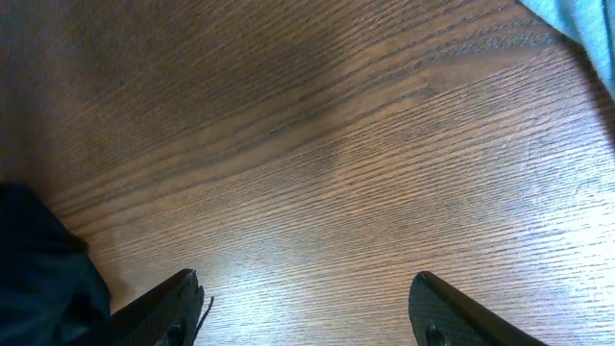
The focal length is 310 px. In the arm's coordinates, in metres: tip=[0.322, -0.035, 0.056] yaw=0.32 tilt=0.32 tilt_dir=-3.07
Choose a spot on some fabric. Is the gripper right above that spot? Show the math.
Fabric: at (581, 18)
Going straight down, the gripper lands at: (346, 199)
Error right in the image ≈ 0.073 m
Error up in the image ≈ 0.078 m
Image right, in the arm's axes = (cos(yaw), sin(yaw)) = (cos(0.32), sin(0.32)) = (0.949, 0.315)
Image up, in the arm's axes = (-sin(yaw), cos(yaw)) = (-0.315, 0.949)
Move = error right × image right + error up × image up = 0.073 × (0.949, 0.315) + 0.078 × (-0.315, 0.949) = (0.045, 0.097) m
Goal = tip + move = (0.322, -0.035) + (0.045, 0.097) = (0.367, 0.062) m
Length of the move = √(0.045² + 0.097²) = 0.107 m
Lined up (within 0.02 m)? 0.107 ≥ 0.02, so no
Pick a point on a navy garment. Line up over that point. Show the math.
Navy garment: at (54, 292)
Going straight down, the gripper lands at: (346, 199)
Error right in the image ≈ -0.207 m
Error up in the image ≈ -0.096 m
Image right, in the arm's axes = (cos(yaw), sin(yaw)) = (cos(0.32), sin(0.32)) = (0.949, 0.315)
Image up, in the arm's axes = (-sin(yaw), cos(yaw)) = (-0.315, 0.949)
Move = error right × image right + error up × image up = -0.207 × (0.949, 0.315) + (-0.096) × (-0.315, 0.949) = (-0.166, -0.156) m
Goal = tip + move = (0.322, -0.035) + (-0.166, -0.156) = (0.156, -0.191) m
Length of the move = √((-0.166)² + (-0.156)²) = 0.228 m
Lined up before moving (within 0.02 m)? 0.228 ≥ 0.02, so no
